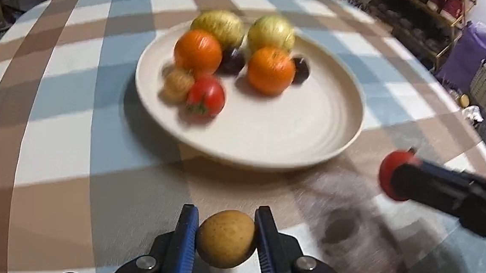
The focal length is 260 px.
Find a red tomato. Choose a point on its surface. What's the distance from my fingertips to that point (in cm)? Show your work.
Where the fingertips would meet: at (226, 213), depth ≈ 13.1 cm
Red tomato: at (205, 100), depth ≈ 18.2 cm
Forward = object depth - fingertip depth = 18.2 - 13.1 = 5.1 cm
Right of the fingertips ≈ -1.4 cm
Down from the fingertips ≈ -6.6 cm
Straight-line distance = sqrt(forward^2 + right^2 + down^2) = sqrt(5.1^2 + (-1.4)^2 + (-6.6)^2) = 8.5 cm
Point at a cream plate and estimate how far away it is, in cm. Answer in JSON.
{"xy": [304, 127], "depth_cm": 21.1}
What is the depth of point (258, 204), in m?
0.17
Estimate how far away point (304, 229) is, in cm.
15.7
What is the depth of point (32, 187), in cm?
14.7
